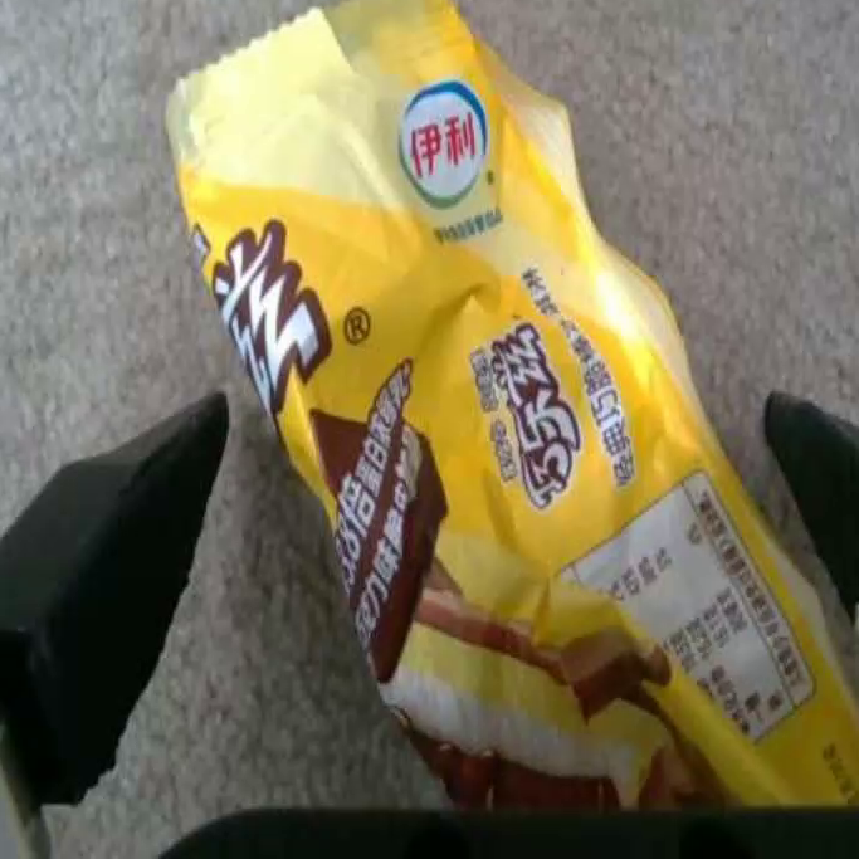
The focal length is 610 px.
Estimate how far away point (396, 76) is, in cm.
10.3
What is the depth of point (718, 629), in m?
0.103
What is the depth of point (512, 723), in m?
0.094
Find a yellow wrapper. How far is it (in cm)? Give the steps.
Pixel: (465, 367)
Endpoints: (335, 547), (688, 369)
Span in pixels = √((688 − 335)² + (547 − 369)²) = 395 px
Physical span ≈ 6.8 cm
Depth = focal length × physical span / span in pixels = 610 × 6.8 / 395 = 10.5 cm
